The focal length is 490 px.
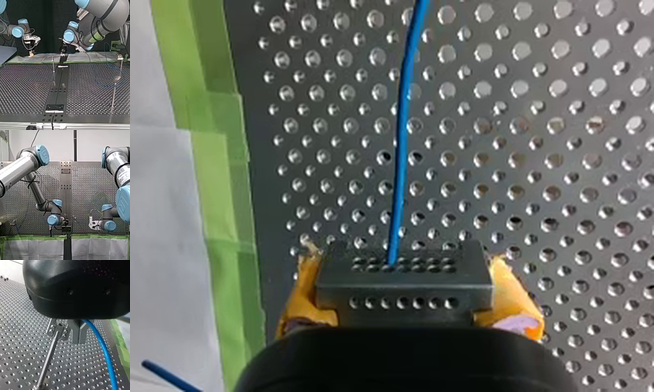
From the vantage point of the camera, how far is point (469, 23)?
26.7 centimetres

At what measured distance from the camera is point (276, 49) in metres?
0.299

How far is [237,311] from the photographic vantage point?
378 mm

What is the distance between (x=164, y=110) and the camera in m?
0.333

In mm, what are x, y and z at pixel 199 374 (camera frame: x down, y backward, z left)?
(152, -417, 163)

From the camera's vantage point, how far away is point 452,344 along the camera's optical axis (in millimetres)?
82

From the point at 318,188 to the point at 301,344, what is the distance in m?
0.244

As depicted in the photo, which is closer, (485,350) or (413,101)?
(485,350)

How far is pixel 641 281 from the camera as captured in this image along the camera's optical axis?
29.0cm

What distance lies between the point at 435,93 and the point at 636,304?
0.176 m

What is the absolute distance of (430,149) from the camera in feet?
0.970

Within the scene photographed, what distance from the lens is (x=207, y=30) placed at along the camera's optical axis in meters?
0.306

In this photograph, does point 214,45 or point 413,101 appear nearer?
point 413,101

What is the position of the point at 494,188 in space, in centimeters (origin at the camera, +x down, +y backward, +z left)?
(-0.4, -29.4, -6.1)

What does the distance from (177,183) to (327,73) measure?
0.143m

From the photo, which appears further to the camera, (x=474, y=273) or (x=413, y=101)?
(x=413, y=101)

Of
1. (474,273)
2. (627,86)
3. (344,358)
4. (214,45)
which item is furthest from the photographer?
(214,45)

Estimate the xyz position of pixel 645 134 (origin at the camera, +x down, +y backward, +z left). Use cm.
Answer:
(-3.3, -26.3, -13.4)

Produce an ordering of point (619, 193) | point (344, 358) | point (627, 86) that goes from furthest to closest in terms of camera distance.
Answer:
point (619, 193), point (627, 86), point (344, 358)

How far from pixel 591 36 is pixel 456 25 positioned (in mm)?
69

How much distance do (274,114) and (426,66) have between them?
0.102 metres

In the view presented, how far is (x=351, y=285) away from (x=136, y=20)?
0.284 meters

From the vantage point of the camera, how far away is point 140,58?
32.4 cm
